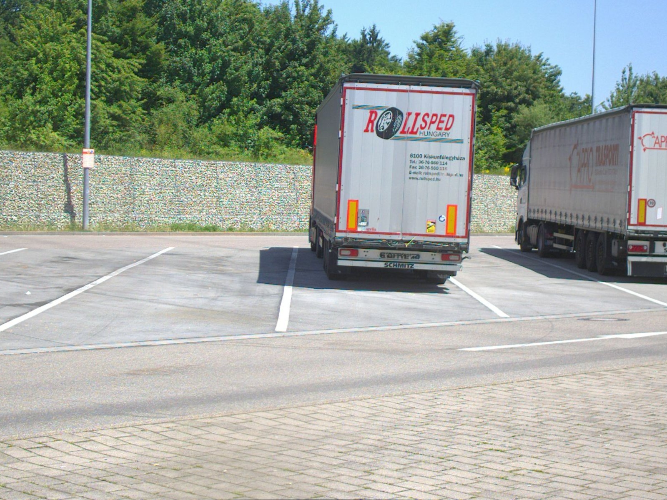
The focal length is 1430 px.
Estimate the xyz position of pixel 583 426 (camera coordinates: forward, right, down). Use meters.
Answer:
(9.76, 1.70, 1.19)

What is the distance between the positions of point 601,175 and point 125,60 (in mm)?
23015

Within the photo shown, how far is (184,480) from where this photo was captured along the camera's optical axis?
24.5ft

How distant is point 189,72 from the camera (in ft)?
184

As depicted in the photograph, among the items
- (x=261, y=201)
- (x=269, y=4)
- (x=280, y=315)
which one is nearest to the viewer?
(x=280, y=315)

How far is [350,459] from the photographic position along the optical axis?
8228 millimetres

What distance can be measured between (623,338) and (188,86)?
3924cm

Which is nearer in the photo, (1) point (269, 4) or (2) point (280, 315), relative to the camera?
(2) point (280, 315)

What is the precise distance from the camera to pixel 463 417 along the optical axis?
32.9ft

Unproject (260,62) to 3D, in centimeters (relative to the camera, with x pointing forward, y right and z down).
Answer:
(5796, -298, -757)

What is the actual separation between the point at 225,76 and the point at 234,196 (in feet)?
22.8

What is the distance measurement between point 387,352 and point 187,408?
17.6 feet

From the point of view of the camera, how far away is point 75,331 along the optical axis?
17.8m

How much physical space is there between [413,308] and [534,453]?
14.9m

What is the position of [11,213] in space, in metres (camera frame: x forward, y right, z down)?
(46.15, -10.44, -1.18)

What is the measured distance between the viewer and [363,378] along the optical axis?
13.1m

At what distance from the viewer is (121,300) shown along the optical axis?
22.4 metres

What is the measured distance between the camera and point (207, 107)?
5606 cm

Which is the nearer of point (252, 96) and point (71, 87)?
point (71, 87)

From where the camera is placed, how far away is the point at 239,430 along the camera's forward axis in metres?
9.07

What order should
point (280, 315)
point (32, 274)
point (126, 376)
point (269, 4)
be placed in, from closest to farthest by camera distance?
point (126, 376)
point (280, 315)
point (32, 274)
point (269, 4)

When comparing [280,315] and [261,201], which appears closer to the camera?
[280,315]

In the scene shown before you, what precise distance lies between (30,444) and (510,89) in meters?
63.6
